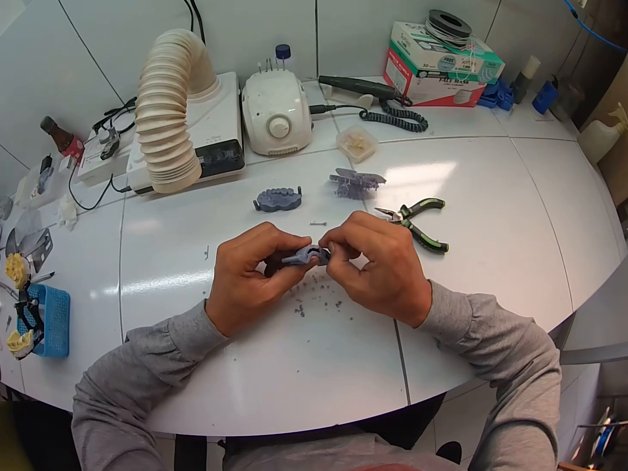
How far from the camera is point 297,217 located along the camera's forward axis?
37.4 cm

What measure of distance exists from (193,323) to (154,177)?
16.9 centimetres

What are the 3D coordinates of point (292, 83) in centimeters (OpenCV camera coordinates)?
(-2.9, -24.1, 37.0)

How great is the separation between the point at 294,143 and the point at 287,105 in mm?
60

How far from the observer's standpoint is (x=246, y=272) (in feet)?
0.845

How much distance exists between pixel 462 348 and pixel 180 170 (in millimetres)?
369

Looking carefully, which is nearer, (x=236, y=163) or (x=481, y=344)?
(x=481, y=344)

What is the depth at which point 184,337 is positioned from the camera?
0.256 meters

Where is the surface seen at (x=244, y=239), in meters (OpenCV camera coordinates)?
(-0.069, 0.004, 0.260)

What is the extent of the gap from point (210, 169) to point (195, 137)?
0.058 m

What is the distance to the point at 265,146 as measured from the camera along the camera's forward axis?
1.254 feet

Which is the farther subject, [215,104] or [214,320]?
[215,104]

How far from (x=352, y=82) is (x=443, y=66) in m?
0.171

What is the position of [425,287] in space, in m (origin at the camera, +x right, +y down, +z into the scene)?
(0.120, 0.055, 0.261)

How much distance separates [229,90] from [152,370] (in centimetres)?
42.9

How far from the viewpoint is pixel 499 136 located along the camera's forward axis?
1.468ft

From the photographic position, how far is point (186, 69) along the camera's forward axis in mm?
222

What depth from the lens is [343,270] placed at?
266mm

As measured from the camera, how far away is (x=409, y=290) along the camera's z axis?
24.5cm

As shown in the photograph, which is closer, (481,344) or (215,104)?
(481,344)

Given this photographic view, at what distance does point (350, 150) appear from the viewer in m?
0.391
